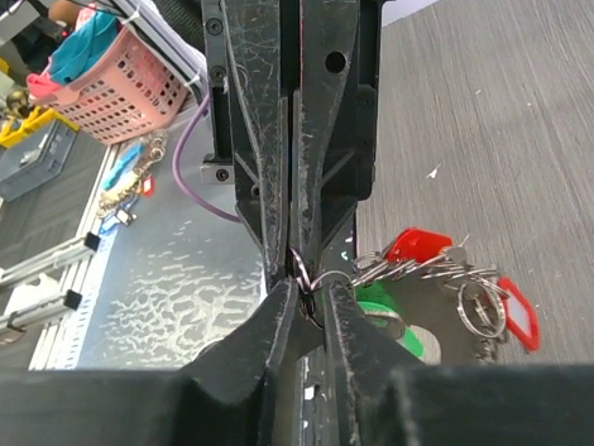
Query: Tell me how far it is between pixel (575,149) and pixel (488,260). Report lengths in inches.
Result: 5.6 in
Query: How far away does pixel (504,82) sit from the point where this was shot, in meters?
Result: 0.572 m
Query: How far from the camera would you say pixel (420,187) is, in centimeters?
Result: 56.0 cm
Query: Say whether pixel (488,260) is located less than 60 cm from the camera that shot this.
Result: yes
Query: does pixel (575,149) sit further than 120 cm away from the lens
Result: no
